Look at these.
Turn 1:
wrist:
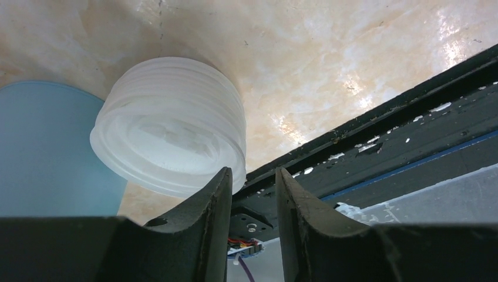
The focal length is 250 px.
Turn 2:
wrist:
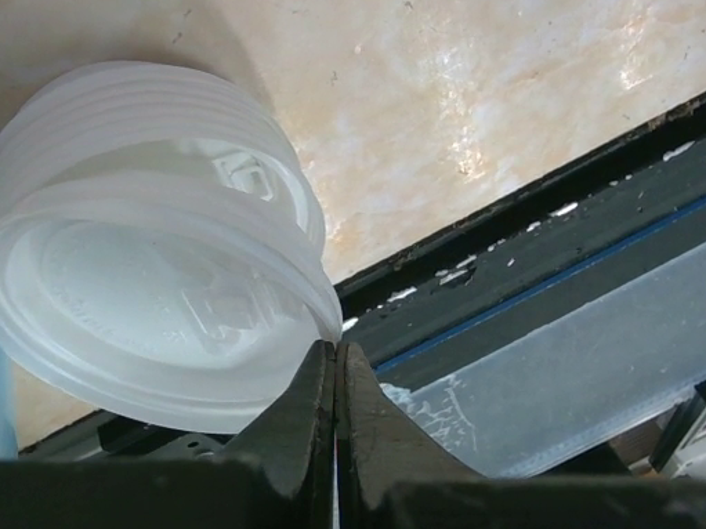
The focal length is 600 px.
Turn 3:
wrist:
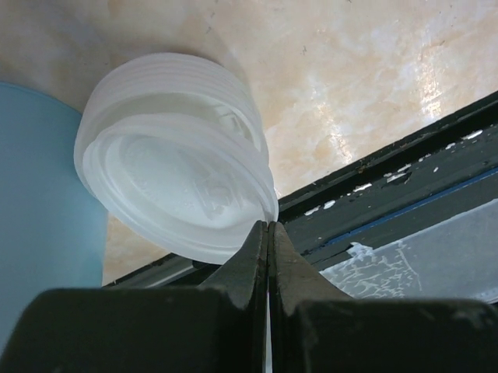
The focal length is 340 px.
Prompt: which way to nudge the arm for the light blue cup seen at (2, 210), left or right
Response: left

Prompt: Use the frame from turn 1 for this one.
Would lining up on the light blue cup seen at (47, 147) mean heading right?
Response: Nope.

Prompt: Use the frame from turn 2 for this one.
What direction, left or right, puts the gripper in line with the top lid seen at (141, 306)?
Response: left

